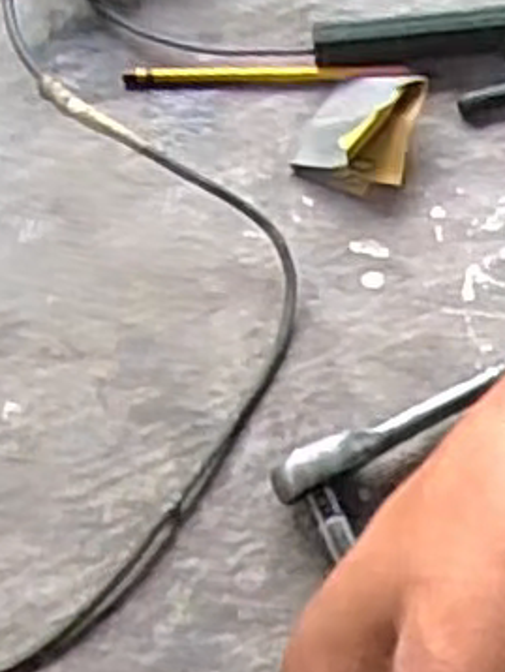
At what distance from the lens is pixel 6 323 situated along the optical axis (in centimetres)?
67.0

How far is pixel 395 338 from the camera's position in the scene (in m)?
0.640

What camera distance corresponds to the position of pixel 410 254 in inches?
26.12

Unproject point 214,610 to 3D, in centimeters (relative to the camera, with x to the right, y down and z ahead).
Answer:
(-1.6, 12.6, 59.2)

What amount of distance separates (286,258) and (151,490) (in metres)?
0.138

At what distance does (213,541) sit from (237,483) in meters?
0.030

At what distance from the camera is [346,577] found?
27.5cm

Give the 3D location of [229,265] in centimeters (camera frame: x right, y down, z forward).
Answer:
(-1.2, -3.9, 67.2)

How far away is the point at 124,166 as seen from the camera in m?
0.700

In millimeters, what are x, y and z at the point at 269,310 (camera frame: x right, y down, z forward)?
(9, -14, 653)

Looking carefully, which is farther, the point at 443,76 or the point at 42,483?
the point at 443,76

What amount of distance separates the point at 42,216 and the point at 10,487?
0.157m

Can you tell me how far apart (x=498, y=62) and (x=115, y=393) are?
0.948 feet

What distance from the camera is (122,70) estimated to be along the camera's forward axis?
0.731 meters

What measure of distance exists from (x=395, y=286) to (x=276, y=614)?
181 mm

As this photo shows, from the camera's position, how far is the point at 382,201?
0.675 metres

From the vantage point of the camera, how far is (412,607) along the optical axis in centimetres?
25.6

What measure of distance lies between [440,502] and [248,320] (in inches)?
15.51

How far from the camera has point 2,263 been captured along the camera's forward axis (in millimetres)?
687
